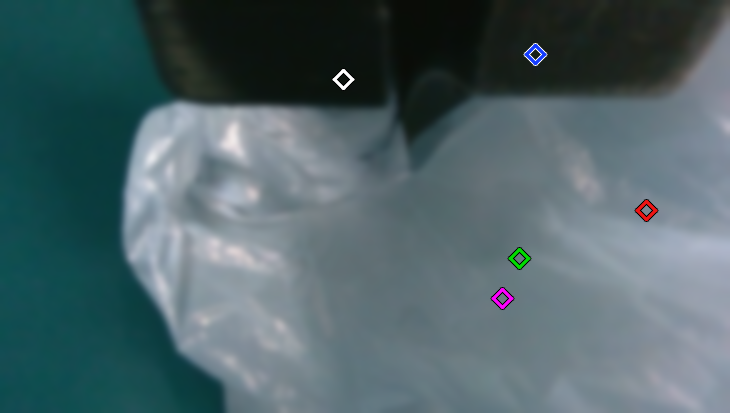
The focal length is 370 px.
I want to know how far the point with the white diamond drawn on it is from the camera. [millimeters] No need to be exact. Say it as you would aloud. thirty-two millimetres
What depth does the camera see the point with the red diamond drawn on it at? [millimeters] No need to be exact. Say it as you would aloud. two hundred twelve millimetres
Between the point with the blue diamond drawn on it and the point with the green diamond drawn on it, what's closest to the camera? the point with the blue diamond drawn on it
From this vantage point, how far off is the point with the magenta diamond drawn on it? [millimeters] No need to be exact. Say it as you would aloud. one hundred ninety-three millimetres
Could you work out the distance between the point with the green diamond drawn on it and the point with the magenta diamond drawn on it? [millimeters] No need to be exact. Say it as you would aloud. twenty-three millimetres
